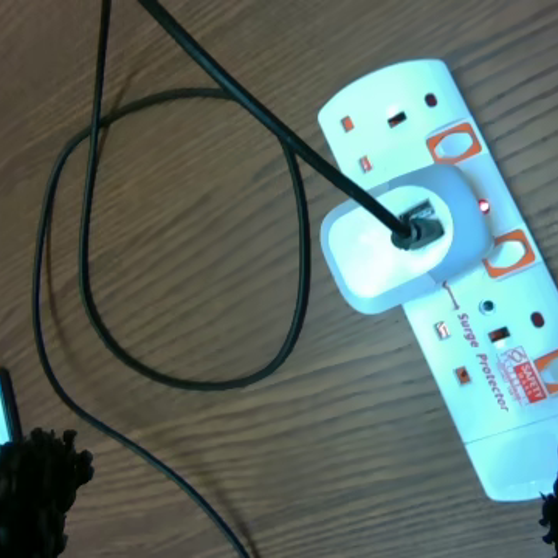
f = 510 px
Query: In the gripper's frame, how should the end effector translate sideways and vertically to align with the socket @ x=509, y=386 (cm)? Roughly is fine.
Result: Go 8 centimeters right and 6 centimeters down.
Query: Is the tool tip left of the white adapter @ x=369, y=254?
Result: Yes.
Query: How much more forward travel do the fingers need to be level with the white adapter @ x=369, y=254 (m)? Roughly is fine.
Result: Close to 0.12 meters.
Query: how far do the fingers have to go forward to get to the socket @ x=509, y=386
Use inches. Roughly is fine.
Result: I'd say 4 inches.
